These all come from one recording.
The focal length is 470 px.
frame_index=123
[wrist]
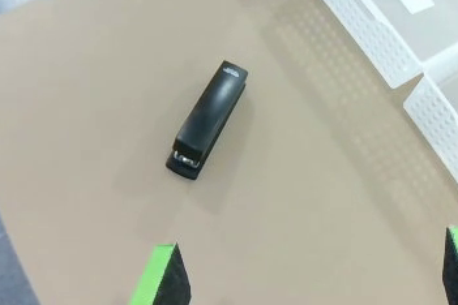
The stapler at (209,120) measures 0.034 m across.
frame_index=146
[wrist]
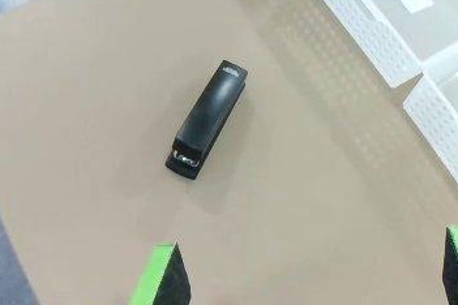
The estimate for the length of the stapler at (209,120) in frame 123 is 0.120 m.
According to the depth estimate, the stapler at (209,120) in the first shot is 0.420 m from the camera.
